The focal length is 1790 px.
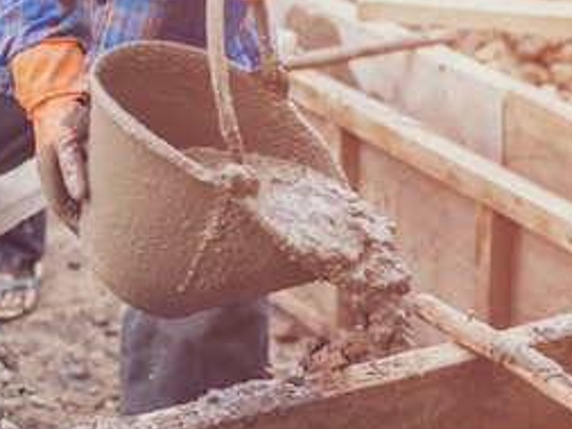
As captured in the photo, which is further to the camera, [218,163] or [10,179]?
[10,179]

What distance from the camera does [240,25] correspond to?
3.78 metres

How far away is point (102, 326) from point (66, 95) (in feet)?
7.73

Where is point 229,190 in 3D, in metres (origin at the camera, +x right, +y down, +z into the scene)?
(-0.09, -0.04, 2.83)

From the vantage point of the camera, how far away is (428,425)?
11.7ft

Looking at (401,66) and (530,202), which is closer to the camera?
(530,202)

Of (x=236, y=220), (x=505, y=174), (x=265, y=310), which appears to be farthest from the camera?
(x=505, y=174)

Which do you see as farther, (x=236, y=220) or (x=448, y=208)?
(x=448, y=208)

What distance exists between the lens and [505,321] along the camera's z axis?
5.02 m

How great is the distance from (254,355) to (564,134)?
4.66 feet

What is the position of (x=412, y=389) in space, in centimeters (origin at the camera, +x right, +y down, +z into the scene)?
(25, 34, 350)

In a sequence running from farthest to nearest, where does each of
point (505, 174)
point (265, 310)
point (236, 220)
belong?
1. point (505, 174)
2. point (265, 310)
3. point (236, 220)

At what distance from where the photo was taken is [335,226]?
123 inches

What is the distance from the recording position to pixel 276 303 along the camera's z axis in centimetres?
577

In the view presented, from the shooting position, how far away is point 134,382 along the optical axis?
3957 mm

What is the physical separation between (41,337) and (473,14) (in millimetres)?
1613

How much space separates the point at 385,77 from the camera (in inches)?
223

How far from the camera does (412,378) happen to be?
3.49 metres

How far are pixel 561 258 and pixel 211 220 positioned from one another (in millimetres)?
2030

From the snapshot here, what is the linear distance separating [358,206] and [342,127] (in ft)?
7.10

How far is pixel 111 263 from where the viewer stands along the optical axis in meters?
3.03

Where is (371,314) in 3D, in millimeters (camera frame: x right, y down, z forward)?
(152, 178, 3183)

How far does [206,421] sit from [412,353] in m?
0.49
